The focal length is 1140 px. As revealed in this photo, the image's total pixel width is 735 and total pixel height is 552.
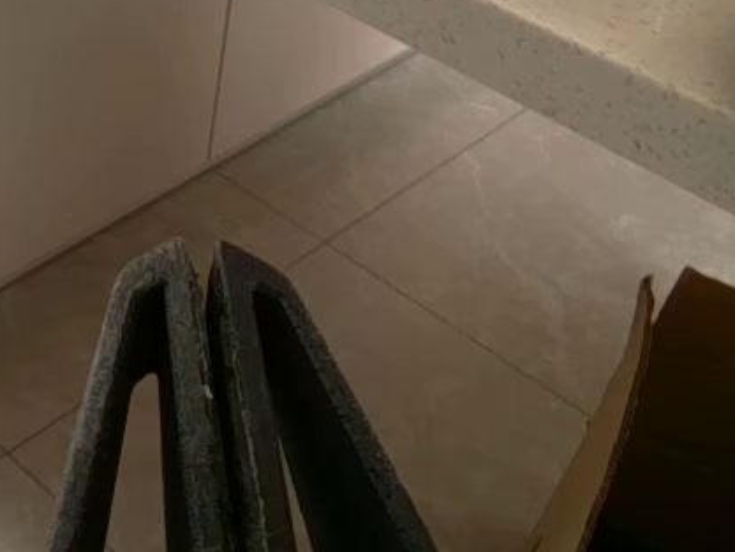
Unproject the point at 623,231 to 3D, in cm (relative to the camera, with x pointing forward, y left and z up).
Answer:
(194.7, -38.9, 6.9)

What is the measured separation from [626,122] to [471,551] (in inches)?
36.68

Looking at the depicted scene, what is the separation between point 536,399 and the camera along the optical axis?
1.631 meters

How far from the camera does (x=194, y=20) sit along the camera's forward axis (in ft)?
4.950

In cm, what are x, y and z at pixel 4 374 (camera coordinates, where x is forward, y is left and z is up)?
(144.9, 47.5, -12.9)

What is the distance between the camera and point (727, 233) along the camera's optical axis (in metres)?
1.996

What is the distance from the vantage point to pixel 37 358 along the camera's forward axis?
4.847 ft

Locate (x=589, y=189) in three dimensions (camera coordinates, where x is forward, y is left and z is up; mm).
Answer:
(2013, -350, 141)

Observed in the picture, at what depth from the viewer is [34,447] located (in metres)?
1.376

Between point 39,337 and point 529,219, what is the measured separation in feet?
2.697

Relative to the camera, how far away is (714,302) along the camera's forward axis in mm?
1219

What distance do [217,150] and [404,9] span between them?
1.132 metres

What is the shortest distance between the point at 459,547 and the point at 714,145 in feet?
3.107

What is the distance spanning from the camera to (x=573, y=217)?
1954mm

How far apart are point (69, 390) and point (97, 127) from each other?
0.343m

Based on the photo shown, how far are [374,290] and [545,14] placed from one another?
45.77 inches

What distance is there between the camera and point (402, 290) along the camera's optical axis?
5.725 ft

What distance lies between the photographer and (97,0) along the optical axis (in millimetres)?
1320
